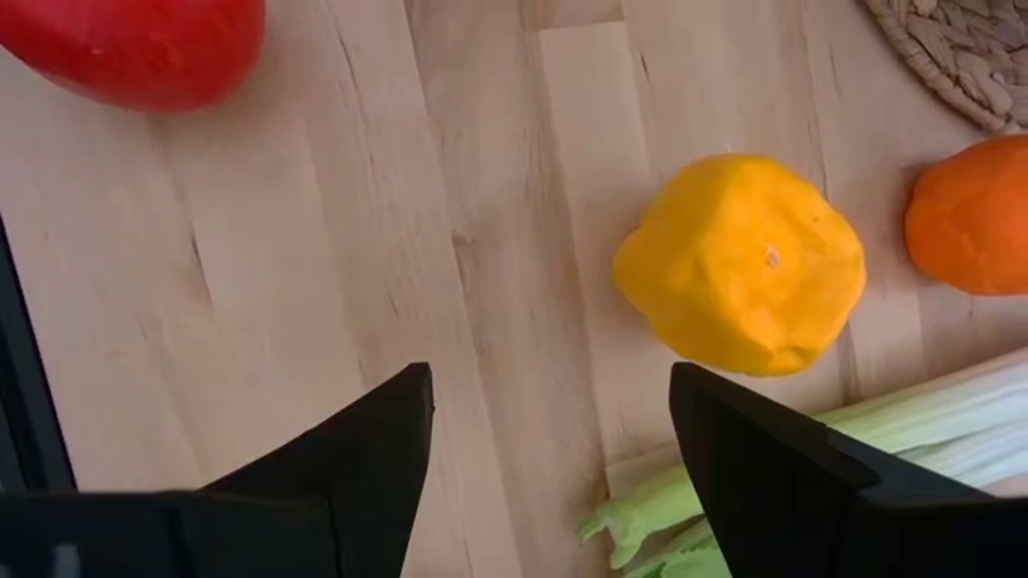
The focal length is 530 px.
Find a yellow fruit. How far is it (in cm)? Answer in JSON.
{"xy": [741, 275], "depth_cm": 15.9}
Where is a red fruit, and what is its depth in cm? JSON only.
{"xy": [155, 55], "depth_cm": 13.9}
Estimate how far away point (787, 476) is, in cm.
7.0
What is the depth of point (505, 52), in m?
0.215
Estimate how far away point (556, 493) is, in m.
0.227
